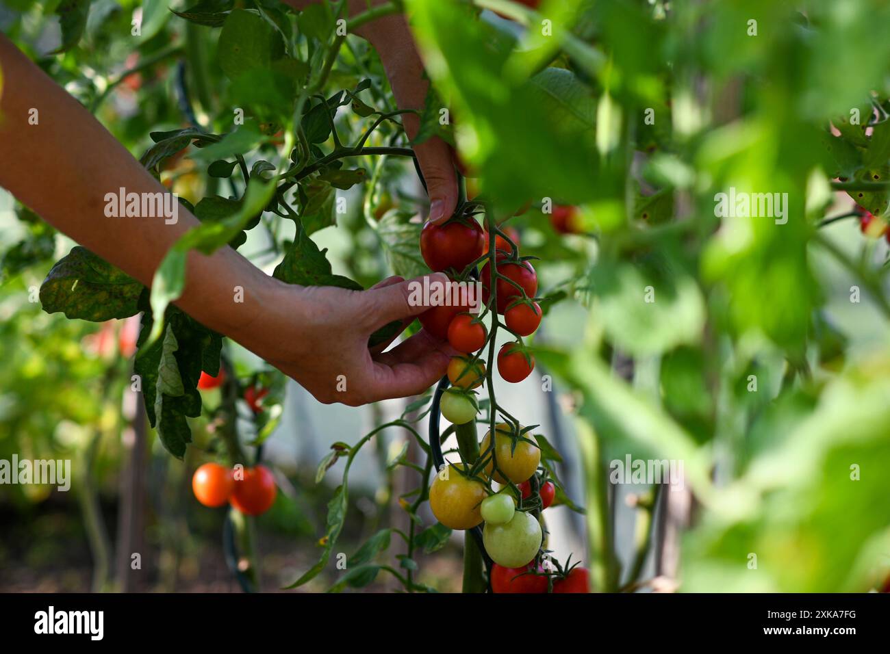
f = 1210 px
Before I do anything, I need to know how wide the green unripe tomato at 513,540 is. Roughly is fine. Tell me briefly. 3 centimetres, roughly.
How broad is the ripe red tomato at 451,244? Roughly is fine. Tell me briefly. About 4 centimetres, judging by the image.
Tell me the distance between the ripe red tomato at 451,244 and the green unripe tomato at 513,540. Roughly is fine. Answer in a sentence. I'd say 19 centimetres.
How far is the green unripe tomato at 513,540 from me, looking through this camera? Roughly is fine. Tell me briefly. Looks like 71 centimetres.
